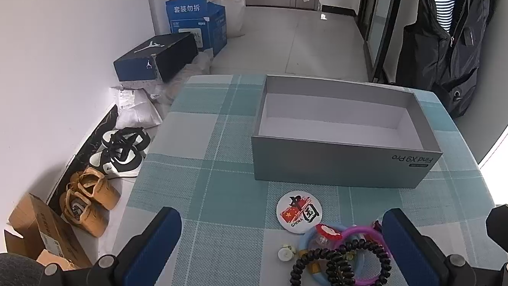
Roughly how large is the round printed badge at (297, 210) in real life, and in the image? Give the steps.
Real size ≈ 4.1 cm
Edges: (280, 223), (316, 198)
Apparent size = √((316 − 280)² + (223 − 198)²) = 44 px
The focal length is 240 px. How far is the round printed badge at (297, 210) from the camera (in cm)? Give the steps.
Depth = focal length × real size / apparent size = 240 × 4.1 / 44 = 22.4 cm
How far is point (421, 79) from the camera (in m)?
0.47
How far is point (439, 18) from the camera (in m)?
0.35
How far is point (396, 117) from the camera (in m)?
0.28
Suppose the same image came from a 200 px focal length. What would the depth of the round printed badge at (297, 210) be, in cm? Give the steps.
Depth = focal length × real size / apparent size = 200 × 4.1 / 44 = 18.6 cm
